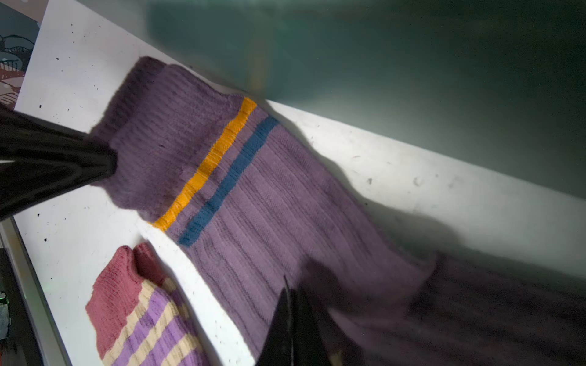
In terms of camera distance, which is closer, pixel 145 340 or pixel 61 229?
pixel 145 340

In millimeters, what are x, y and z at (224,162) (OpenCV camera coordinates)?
(-40, -10, 121)

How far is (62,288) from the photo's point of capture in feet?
0.700

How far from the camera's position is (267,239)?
0.109m

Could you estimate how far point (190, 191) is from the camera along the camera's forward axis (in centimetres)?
12.5

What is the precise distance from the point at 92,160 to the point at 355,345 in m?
0.143

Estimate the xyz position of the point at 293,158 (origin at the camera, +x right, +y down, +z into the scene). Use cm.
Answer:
(0.1, -1.0, 10.8)

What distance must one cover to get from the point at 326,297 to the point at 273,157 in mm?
69

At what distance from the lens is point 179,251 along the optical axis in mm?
147

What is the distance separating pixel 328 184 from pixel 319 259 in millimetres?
34

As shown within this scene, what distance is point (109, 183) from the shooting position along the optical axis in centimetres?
10.9

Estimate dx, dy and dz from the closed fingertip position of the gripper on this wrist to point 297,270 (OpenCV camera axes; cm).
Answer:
(0.4, -0.9, 0.6)

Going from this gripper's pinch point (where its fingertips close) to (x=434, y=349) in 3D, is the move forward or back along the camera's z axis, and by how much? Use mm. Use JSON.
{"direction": "back", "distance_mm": 20}

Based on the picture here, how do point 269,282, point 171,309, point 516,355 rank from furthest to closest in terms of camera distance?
point 171,309, point 269,282, point 516,355

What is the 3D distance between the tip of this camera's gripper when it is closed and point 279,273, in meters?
0.013

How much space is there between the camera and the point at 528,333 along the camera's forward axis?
0.221 ft

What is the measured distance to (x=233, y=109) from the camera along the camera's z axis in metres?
0.116

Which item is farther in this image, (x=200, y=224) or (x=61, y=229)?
(x=61, y=229)

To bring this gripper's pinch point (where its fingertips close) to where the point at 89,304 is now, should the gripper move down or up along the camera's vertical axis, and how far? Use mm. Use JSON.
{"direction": "down", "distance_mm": 44}

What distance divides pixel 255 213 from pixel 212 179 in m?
0.034

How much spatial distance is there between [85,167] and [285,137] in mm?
97

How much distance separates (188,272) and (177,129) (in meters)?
0.093

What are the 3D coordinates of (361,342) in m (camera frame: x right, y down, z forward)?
(0.028, 0.062, 0.083)

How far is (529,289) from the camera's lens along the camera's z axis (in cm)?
6.9

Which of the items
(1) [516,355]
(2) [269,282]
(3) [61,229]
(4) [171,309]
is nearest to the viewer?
(1) [516,355]

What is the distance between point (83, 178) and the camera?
10.1 centimetres
